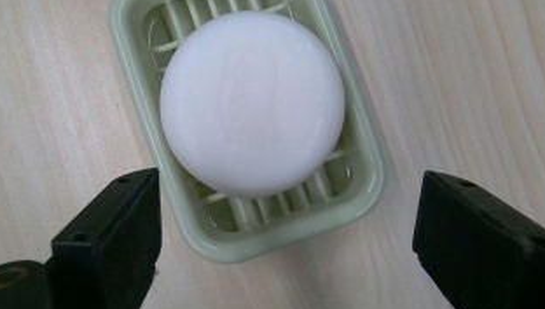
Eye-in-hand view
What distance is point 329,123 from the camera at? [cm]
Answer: 12.9
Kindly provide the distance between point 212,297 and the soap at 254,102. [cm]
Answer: 10.1
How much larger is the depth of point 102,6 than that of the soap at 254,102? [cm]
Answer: 5.3
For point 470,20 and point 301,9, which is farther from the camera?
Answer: point 470,20
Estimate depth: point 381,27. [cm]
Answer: 18.7
